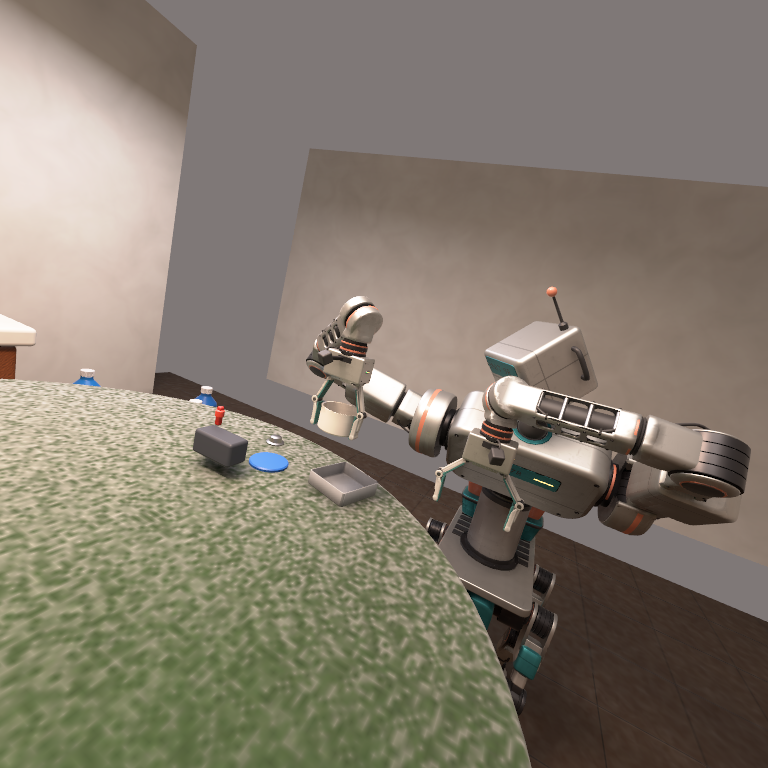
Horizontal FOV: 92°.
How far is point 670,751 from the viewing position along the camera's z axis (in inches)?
51.93

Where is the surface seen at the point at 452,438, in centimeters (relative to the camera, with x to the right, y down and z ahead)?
(18.9, 15.1, 102.7)

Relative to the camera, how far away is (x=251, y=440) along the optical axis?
43.89 inches

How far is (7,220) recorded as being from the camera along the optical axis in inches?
87.78

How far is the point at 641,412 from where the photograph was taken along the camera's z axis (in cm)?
329.2

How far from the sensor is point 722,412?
10.064 feet

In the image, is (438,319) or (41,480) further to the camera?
(438,319)

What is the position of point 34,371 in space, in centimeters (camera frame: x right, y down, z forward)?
(-242.1, -8.7, 257.2)

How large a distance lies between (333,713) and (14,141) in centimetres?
324.8

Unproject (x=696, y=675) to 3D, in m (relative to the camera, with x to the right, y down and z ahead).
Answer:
(1.429, 1.333, 1.698)

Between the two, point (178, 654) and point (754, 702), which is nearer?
point (178, 654)

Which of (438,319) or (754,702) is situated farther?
(438,319)

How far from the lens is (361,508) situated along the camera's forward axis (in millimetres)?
896

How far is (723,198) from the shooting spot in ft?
9.688

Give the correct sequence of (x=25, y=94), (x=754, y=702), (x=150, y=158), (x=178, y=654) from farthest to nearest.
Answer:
(x=150, y=158) → (x=25, y=94) → (x=754, y=702) → (x=178, y=654)

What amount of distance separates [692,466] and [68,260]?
3.453m

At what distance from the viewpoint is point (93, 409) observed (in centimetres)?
105.8

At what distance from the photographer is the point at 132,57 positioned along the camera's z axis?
2538 mm

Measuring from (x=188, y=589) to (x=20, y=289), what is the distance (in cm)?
287.8

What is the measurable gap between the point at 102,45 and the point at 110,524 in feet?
10.681

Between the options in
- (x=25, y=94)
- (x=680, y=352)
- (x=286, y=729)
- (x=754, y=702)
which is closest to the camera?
(x=286, y=729)

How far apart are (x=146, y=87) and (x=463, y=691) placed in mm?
3797

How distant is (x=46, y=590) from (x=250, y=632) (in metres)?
0.279
